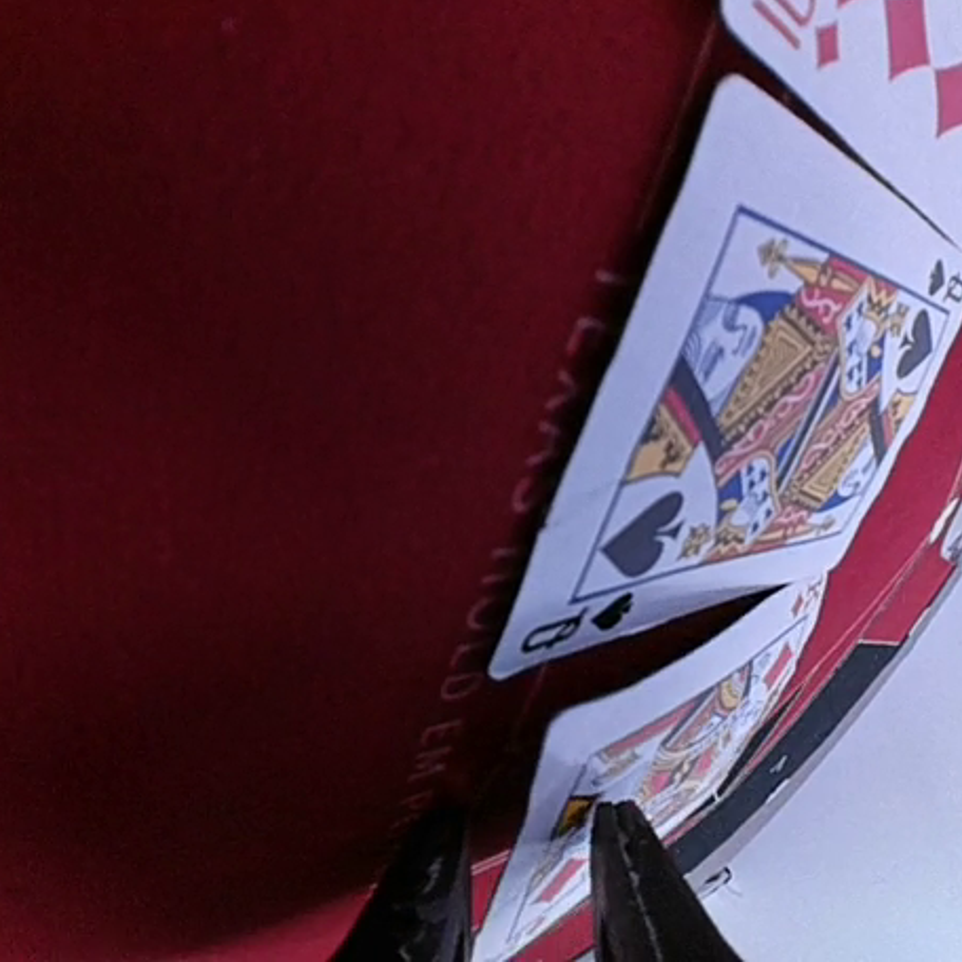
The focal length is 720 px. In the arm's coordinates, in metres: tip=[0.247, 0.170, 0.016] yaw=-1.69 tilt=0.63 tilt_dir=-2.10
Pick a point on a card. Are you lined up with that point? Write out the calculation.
Card: at (918, 49)
Where the gripper would land if lowered vertically: (504, 804)
Gap right in the image ≈ 0.060 m
Gap up in the image ≈ 0.096 m
Image right, in the arm's axes = (cos(yaw), sin(yaw)) = (cos(-1.69), sin(-1.69)) = (-0.119, -0.993)
Image up, in the arm's axes = (-sin(yaw), cos(yaw)) = (0.993, -0.119)
Move = gap right × image right + gap up × image up = 0.060 × (-0.119, -0.993) + 0.096 × (0.993, -0.119) = (0.088, -0.071) m
Target = tip + move = (0.247, 0.170) + (0.088, -0.071) = (0.335, 0.099) m
Length of the move = √(0.088² + (-0.071)²) = 0.113 m
Lined up (within 0.02 m)? 0.113 ≥ 0.02, so no
